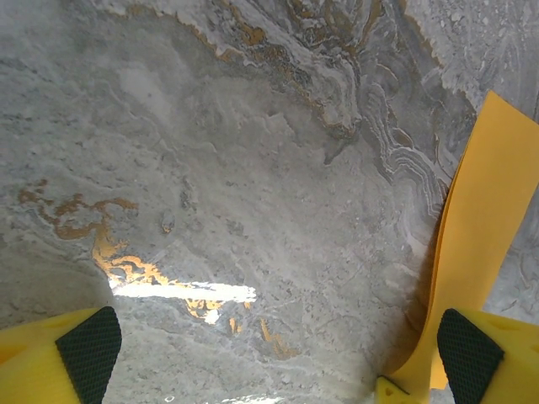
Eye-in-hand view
The side offset from the fingertips to the paper located at (484, 228) works out to 131 millimeters to the right.
The paper located at (484, 228) appears at a camera distance of 208 millimeters.
